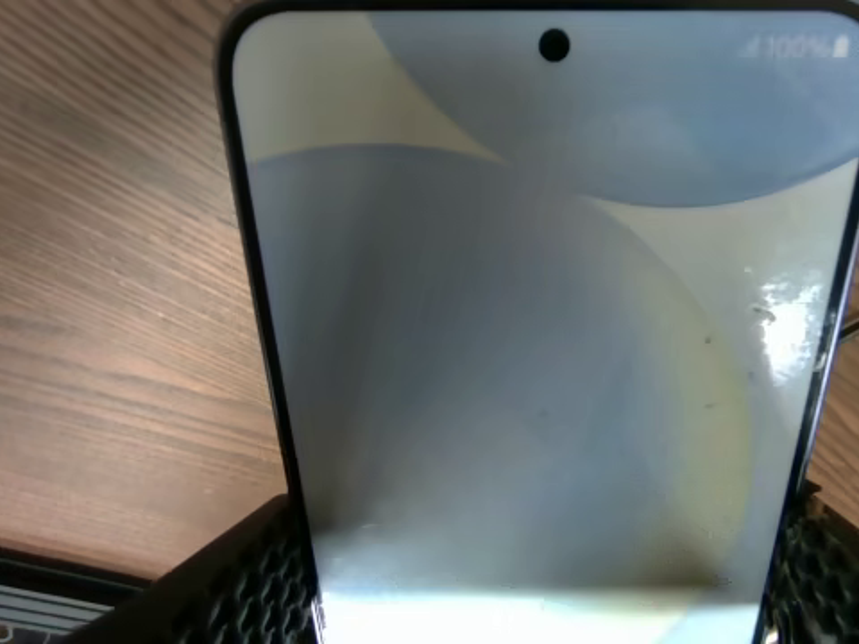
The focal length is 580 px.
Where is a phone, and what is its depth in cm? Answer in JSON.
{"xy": [553, 186], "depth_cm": 6.5}
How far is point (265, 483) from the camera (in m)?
0.293
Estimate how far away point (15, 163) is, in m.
0.170
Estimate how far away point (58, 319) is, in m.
0.213
